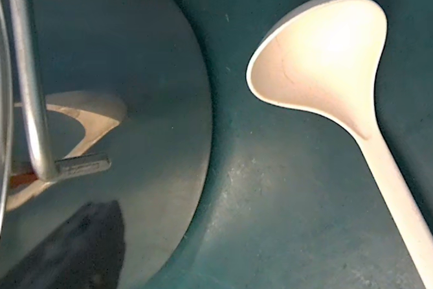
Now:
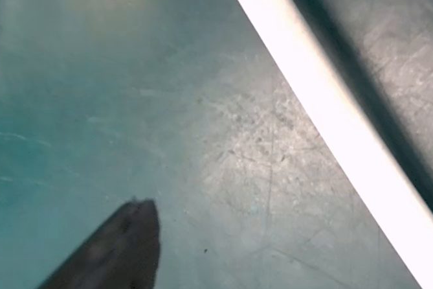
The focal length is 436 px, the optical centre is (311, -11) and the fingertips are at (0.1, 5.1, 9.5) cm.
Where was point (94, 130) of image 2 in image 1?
[267, 281]
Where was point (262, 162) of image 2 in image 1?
out of view
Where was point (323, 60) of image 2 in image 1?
[432, 242]
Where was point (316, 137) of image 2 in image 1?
out of view
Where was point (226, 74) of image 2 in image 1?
[364, 248]
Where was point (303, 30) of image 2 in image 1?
[419, 219]
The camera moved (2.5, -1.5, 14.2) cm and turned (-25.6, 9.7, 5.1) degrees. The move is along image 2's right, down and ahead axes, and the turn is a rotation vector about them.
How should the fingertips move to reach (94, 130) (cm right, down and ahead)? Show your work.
Match in image 1: (267, 281)
Lens distortion: small
Without the rotation = (267, 281) rotated by (25.6, -9.7, -5.1) degrees = (218, 61)
Shift in x = 218 - 94 = 124 px
Pixels from centre = 218 - 311 = -93 px
Depth = (focal length * move right - pixels from centre * move ahead) / shift = (436 * 2.5 - (-93) * 14.2) / 124 = (1090 - (-1320.6)) / 124 = 2410.6 / 124 = 19.4 cm
Right of the camera ~ -9.7 cm
Down from the camera ~ 5.9 cm
Offset = (right, down, depth) - fingertips = (-9.7, 5.9, 19.4) - (0.1, 5.1, 9.5) = (-9.8, 0.8, 9.9) cm
Would closing now pinch that exact spot? no
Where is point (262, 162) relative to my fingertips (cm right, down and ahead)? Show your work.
Match in image 1: out of view, so can't triangulate
Estimated depth ~ 18.7 cm
Right of the camera ~ -2.1 cm
Down from the camera ~ 6.9 cm
Offset = (right, down, depth) - fingertips = (-2.1, 6.9, 18.7) - (0.1, 5.1, 9.5) = (-2.2, 1.8, 9.2) cm
Would closing now pinch that exact spot? no
